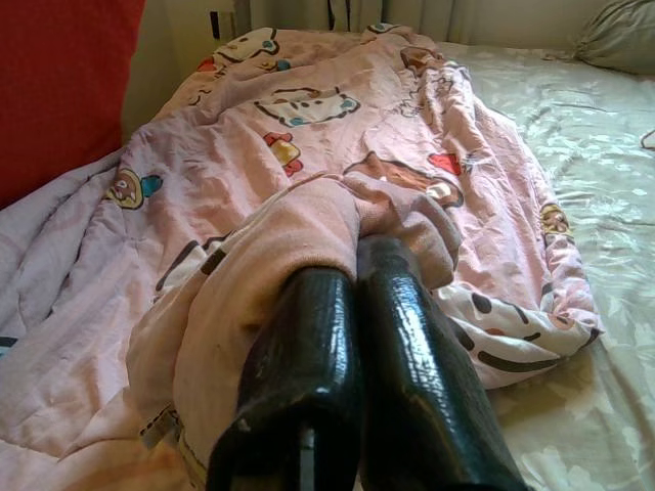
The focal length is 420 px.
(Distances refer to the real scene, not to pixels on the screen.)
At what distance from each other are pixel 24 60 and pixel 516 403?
61.6cm

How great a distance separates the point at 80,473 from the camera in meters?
0.284

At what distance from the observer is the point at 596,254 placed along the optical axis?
1.866 feet

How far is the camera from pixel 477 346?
0.388 meters

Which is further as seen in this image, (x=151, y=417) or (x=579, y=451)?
(x=579, y=451)

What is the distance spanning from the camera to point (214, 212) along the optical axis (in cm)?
56.4

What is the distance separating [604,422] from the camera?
15.27 inches

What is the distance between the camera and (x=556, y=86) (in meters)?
1.042

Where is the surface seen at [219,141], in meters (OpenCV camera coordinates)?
(-0.178, -0.170, 0.704)

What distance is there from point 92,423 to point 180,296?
26.3cm

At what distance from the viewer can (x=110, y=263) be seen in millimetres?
477

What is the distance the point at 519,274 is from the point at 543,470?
0.215 metres

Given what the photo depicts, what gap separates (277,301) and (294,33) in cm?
116.9

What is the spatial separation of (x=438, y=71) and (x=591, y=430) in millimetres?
779

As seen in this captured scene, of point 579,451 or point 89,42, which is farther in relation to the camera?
point 89,42

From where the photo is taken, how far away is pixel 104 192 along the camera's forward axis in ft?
1.869

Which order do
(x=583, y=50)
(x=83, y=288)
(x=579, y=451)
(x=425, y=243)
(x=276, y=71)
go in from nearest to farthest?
(x=425, y=243)
(x=579, y=451)
(x=83, y=288)
(x=276, y=71)
(x=583, y=50)

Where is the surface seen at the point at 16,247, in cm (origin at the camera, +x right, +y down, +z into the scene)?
(-33.2, 0.7, 44.6)

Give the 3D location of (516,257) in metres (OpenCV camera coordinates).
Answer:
(0.246, 0.021, 0.520)

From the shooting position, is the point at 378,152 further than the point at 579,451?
Yes

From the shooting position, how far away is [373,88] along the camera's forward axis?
89.4 centimetres

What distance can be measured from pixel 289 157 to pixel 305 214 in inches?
24.50

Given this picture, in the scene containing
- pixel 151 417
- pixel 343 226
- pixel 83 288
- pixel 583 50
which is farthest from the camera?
pixel 583 50
